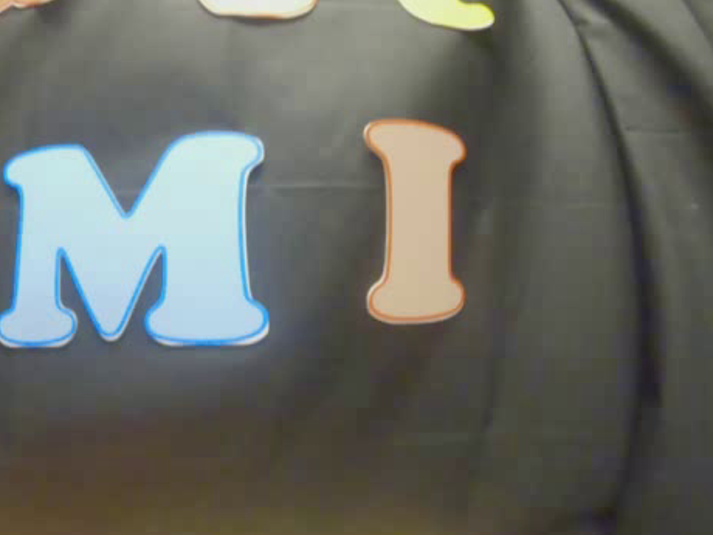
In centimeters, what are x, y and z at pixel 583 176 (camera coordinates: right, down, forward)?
(38.9, -18.7, 77.0)

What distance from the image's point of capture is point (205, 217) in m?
0.613

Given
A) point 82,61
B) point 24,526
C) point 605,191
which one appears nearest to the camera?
point 24,526

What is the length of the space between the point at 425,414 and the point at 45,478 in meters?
0.529

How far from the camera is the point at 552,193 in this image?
753 millimetres

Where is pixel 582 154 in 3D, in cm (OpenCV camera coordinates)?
(39.8, -23.3, 78.2)

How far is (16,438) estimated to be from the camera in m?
0.486

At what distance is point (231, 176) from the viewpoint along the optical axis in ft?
2.090

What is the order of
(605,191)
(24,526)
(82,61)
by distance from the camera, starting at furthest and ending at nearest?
(605,191) > (82,61) > (24,526)

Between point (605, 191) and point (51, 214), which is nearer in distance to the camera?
point (51, 214)

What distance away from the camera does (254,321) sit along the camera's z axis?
602mm

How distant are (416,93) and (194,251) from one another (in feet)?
1.516

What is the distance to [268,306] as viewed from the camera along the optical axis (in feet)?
2.018

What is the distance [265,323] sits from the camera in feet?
1.988

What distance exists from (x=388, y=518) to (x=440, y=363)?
0.262 metres

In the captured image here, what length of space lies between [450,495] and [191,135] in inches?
27.26

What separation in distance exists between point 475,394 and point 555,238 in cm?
29.6

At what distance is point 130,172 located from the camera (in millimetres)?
610

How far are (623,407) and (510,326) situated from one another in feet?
0.844

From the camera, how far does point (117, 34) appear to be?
668 millimetres

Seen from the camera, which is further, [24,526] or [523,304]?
[523,304]

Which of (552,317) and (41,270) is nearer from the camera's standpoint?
(41,270)

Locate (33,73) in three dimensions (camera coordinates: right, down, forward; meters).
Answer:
(-0.466, -0.380, 0.612)
